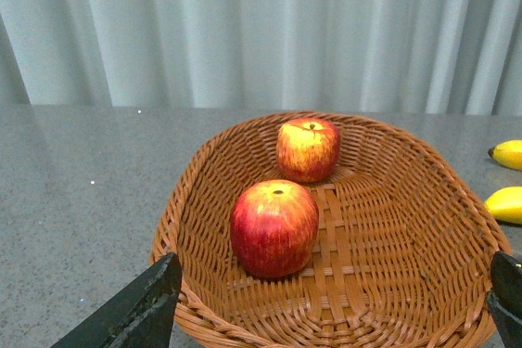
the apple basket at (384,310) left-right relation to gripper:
right
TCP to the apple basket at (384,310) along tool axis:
4.0 in
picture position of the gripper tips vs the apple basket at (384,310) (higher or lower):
higher
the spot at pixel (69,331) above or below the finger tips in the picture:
below
